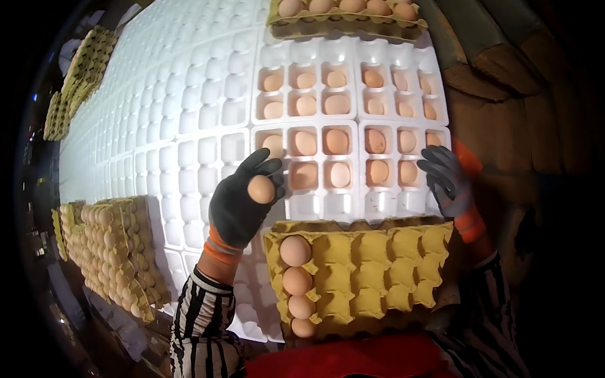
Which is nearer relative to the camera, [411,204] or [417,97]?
[417,97]

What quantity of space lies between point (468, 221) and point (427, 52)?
1.147ft

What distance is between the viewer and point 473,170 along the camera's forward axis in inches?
37.56

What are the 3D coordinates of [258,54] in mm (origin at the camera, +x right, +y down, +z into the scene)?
(-94, -266, 322)

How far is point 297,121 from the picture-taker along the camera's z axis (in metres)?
0.321

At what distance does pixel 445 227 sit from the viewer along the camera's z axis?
22.7 centimetres

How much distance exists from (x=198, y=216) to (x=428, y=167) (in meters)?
0.435

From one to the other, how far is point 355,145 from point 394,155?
69 millimetres

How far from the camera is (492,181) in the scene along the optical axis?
85.8cm

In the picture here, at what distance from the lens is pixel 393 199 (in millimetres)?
314

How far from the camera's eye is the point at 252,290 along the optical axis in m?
0.362

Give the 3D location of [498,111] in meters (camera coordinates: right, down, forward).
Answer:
(1.239, -0.522, 0.715)

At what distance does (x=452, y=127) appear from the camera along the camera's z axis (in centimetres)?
98.9

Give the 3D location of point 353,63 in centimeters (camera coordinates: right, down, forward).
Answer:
(8.8, -23.2, 30.2)

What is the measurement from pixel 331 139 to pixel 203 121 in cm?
25.5

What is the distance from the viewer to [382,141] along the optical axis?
1.085 ft

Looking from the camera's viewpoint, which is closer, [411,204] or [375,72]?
[375,72]

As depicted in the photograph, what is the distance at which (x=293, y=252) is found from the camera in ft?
0.798

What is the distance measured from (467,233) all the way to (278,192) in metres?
0.326

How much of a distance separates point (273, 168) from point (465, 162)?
1335 mm
